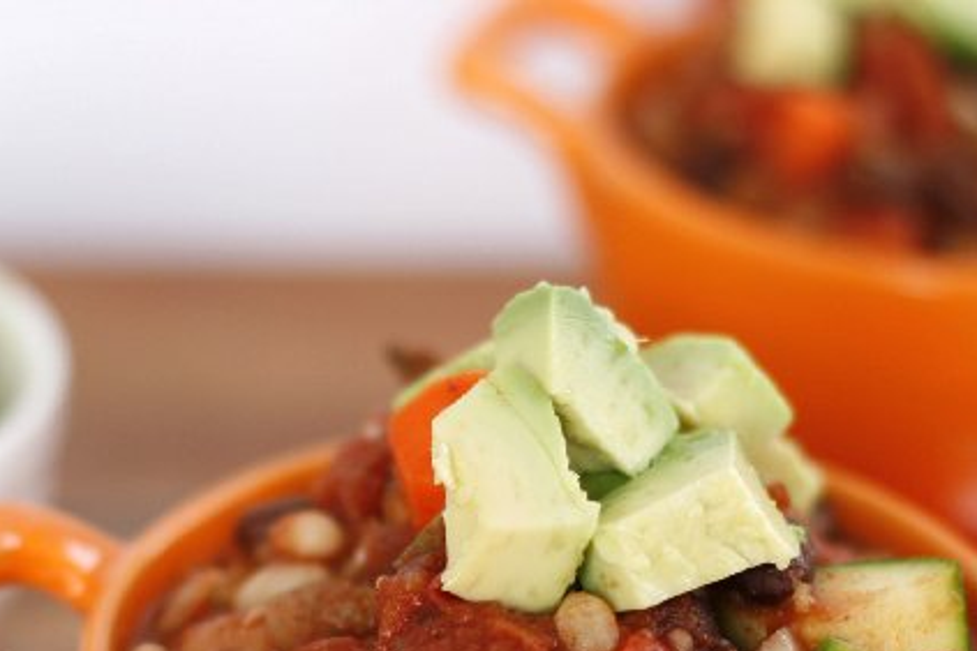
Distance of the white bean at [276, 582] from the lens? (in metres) 0.367 m
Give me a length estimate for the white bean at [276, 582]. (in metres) 0.010 m
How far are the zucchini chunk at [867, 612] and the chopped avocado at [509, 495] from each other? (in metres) 0.045 m
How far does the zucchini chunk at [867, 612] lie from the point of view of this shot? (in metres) 0.352 m
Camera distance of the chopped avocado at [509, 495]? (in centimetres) 33.3 cm
